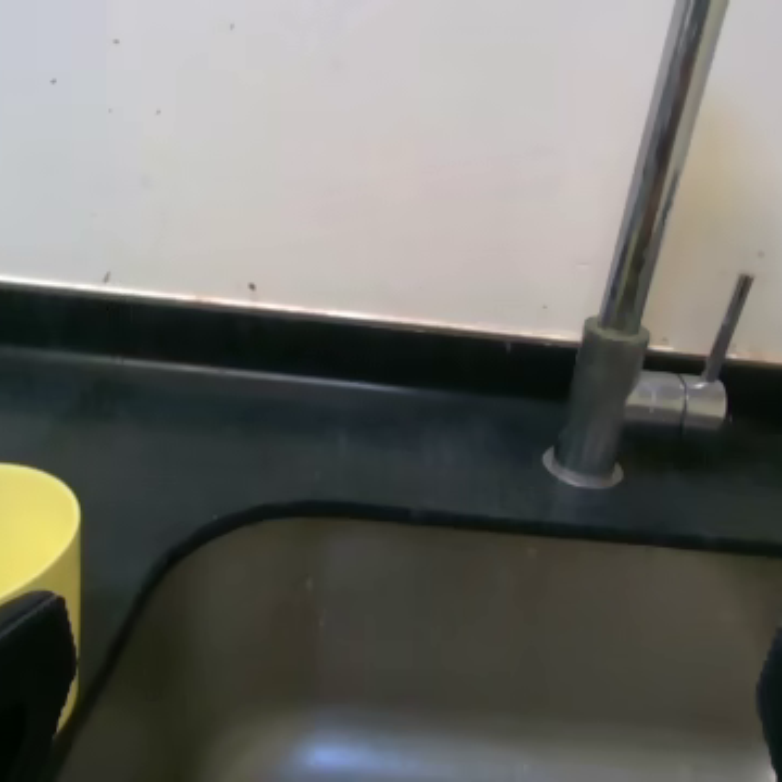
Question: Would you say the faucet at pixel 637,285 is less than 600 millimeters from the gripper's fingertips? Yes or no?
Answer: yes

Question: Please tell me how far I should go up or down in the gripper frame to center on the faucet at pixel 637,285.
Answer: down: 57 millimeters

